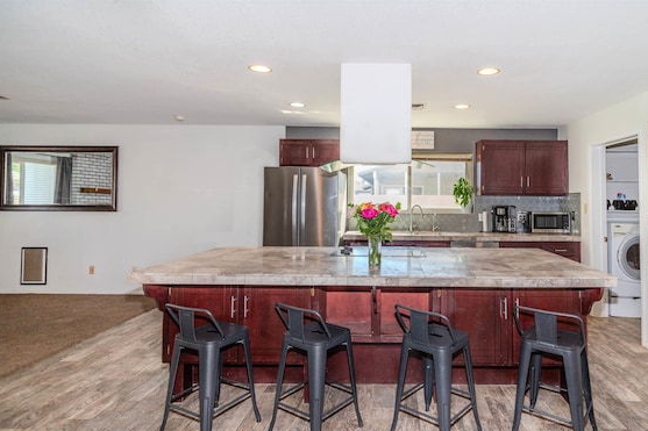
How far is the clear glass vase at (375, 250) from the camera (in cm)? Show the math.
Opposite edges: (375, 236), (375, 269)
Real size ≈ 21.4 cm
Apparent size = 269 − 236 = 33 px
Focal length ≈ 400 px
Distance from the camera = focal length × real size ÷ apparent size = 400 × 21.4 ÷ 33 = 259.4 cm
